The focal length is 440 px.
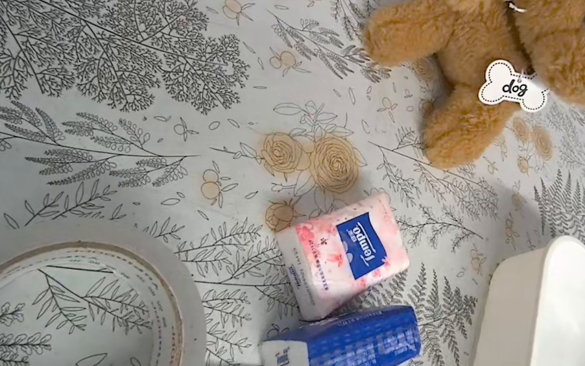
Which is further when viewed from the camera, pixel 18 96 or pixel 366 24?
pixel 366 24

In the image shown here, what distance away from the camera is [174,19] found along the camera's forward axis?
0.28 m

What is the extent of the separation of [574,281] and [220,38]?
0.34 meters

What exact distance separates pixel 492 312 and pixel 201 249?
22.8 centimetres

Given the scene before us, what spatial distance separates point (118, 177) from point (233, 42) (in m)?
0.11

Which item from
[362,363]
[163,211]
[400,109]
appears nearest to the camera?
[362,363]

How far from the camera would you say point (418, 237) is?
0.34 m

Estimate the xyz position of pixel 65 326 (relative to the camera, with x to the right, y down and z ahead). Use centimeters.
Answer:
(-9.7, 5.8, 22.7)

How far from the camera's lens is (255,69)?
30.0 centimetres

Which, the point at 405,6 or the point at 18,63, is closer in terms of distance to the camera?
the point at 18,63

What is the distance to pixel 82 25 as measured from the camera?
25.8cm

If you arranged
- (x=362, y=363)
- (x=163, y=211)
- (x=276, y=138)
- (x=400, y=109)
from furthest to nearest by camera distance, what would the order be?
(x=400, y=109), (x=276, y=138), (x=163, y=211), (x=362, y=363)

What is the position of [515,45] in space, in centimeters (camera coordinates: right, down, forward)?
(15.7, -9.1, 28.0)

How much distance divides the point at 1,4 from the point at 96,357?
0.540 feet

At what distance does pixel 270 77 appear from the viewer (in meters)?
0.30

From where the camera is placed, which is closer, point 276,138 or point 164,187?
point 164,187

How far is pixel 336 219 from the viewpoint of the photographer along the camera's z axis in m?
0.27

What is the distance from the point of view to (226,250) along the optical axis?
0.27 meters

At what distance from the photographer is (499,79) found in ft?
0.96

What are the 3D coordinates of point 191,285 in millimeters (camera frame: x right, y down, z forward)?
(-41, 41, 209)

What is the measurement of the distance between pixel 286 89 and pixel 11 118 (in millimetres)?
147

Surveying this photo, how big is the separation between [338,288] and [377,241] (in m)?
0.04

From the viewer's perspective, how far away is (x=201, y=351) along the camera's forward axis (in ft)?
0.67
